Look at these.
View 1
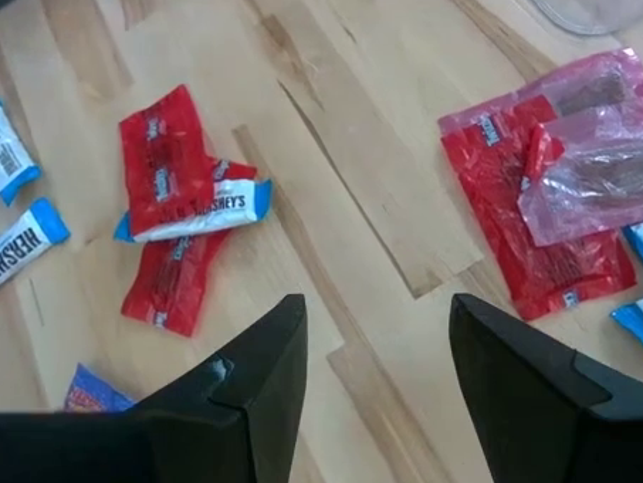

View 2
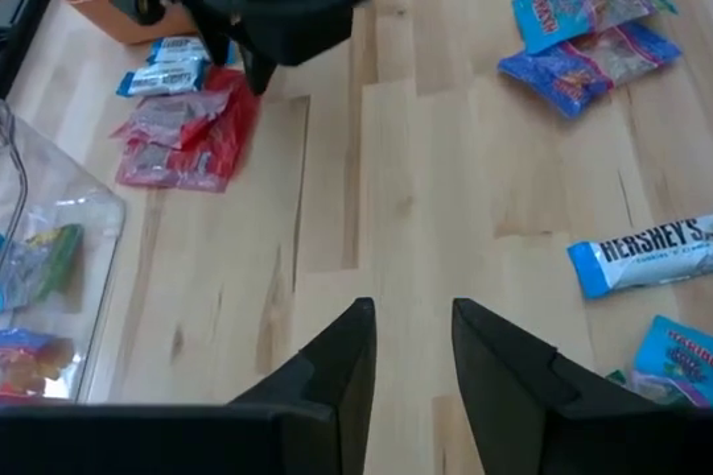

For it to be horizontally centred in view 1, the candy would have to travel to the right.
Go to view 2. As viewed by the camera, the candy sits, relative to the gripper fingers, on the right.
